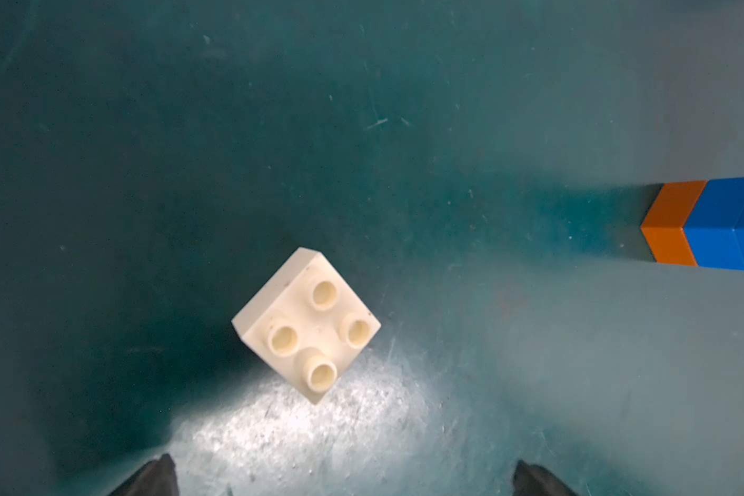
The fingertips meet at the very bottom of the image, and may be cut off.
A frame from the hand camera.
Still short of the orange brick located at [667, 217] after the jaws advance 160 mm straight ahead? No.
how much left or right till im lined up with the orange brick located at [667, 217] About 17.1 cm right.
